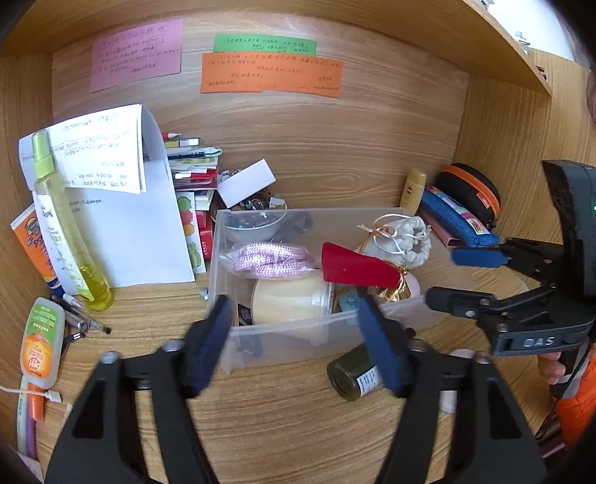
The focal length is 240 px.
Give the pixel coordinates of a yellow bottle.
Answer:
(66, 229)

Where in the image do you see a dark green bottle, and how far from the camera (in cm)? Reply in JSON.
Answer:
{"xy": [354, 376], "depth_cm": 15.7}

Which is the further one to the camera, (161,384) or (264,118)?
(264,118)

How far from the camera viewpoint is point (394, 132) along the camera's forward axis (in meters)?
0.383

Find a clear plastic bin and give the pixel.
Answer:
(296,330)

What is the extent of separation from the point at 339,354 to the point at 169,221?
223 mm

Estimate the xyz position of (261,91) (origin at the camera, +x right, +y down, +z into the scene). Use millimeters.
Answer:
(-53, -215, 286)

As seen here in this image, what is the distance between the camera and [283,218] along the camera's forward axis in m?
0.289

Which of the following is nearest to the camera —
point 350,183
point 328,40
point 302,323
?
point 302,323

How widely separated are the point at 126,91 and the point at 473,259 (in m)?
0.471

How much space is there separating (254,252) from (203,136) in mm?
215

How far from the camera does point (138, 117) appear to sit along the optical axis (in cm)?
12.0

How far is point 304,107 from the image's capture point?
0.318 m

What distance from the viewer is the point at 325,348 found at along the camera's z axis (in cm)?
19.6

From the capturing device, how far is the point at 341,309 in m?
0.247

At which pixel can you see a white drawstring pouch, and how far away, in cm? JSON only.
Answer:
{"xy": [405, 238], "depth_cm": 23.8}

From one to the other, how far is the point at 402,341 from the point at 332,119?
13.94 inches

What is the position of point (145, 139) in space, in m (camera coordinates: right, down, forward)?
(-0.131, -0.088, 0.157)

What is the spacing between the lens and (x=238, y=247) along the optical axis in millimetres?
199

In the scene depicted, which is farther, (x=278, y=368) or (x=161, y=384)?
(x=278, y=368)

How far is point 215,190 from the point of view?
0.285 meters
